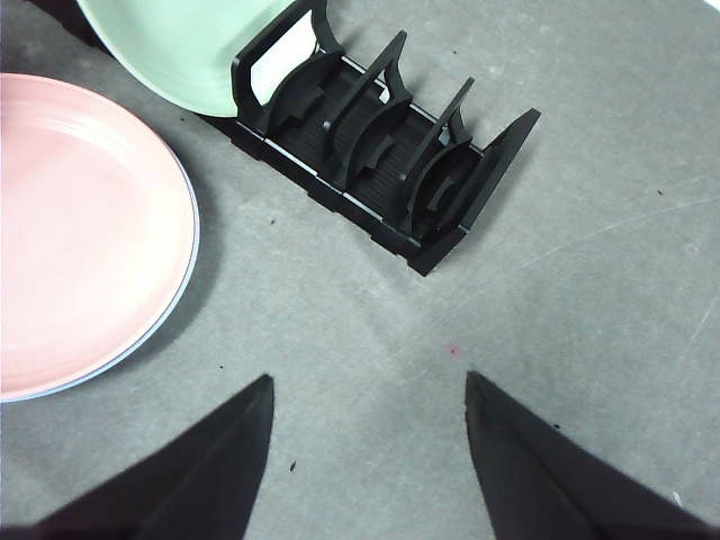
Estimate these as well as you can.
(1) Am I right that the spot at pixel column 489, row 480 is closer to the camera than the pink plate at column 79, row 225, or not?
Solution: yep
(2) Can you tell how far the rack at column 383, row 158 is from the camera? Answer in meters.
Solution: 0.392 meters
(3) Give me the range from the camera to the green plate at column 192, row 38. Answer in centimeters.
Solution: 34.3 centimeters
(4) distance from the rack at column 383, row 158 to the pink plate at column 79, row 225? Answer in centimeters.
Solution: 21.4 centimeters
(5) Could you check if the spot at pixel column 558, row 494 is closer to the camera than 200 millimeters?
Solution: yep
